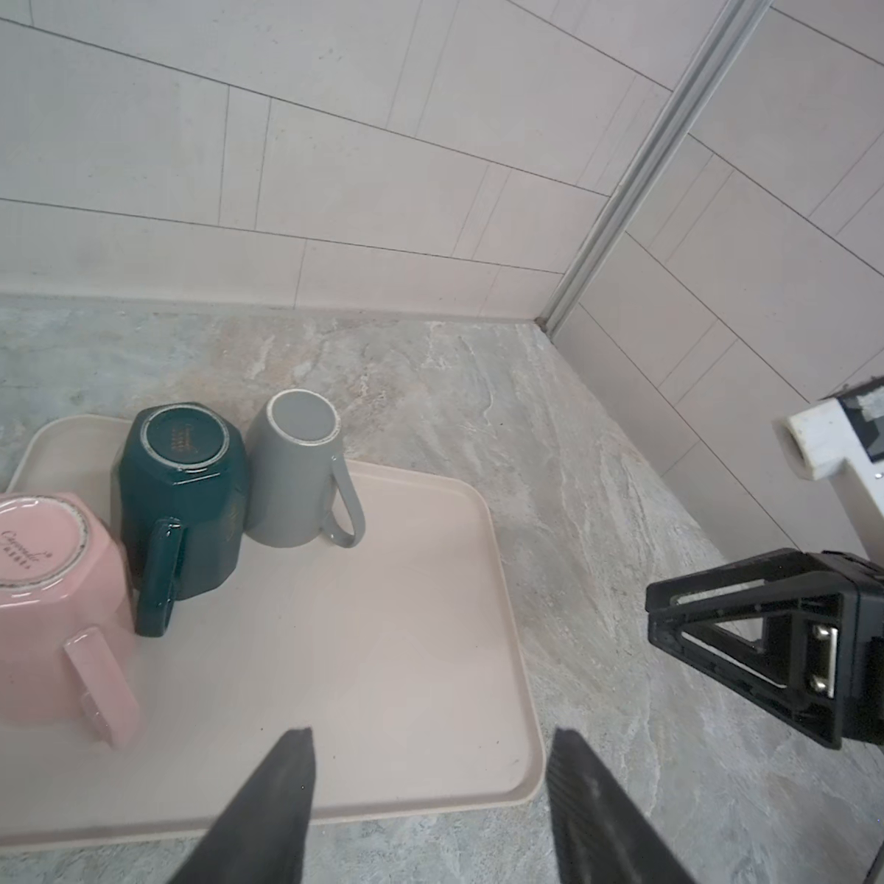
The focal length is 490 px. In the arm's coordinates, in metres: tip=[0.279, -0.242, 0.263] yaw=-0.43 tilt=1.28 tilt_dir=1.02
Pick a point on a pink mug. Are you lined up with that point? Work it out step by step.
Pink mug: pixel (25, 605)
Where the gripper would land if it went straight down: below the picture
Offset right in the picture: about -0.128 m
Offset up in the picture: about 0.083 m
Picture right, in the arm's axes = (cos(yaw), sin(yaw)) = (cos(-0.43), sin(-0.43)) = (0.909, -0.417)
Picture up, in the arm's axes = (-sin(yaw), cos(yaw)) = (0.417, 0.909)
Move = offset right * picture right + offset up * picture up = -0.128 * (0.909, -0.417) + 0.083 * (0.417, 0.909) = (-0.082, 0.129) m
Goal = tip + move = (0.279, -0.242) + (-0.082, 0.129) = (0.197, -0.113) m
Length of the move = sqrt((-0.082)^2 + 0.129^2) = 0.153 m
Lined up (within 0.02 m)? 0.153 >= 0.02, so no
